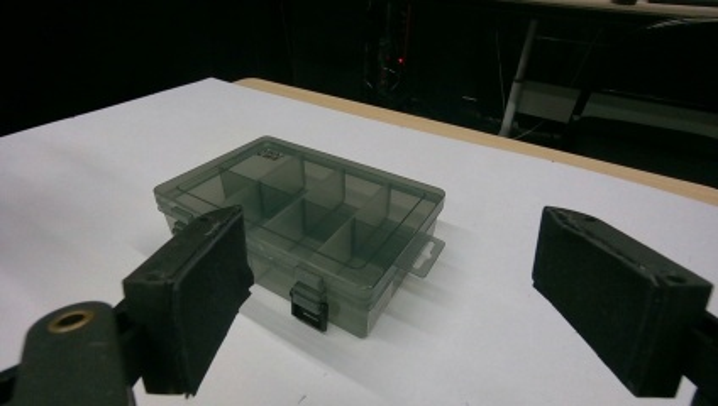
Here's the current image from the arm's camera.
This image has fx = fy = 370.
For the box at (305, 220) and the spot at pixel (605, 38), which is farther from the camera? spot at pixel (605, 38)
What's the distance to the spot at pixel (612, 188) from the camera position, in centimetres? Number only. 39.4
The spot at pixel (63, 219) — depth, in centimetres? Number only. 33.3
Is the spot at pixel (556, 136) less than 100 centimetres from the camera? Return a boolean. False
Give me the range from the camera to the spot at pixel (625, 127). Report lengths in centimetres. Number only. 108.4
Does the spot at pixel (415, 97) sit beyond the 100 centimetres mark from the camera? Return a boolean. True
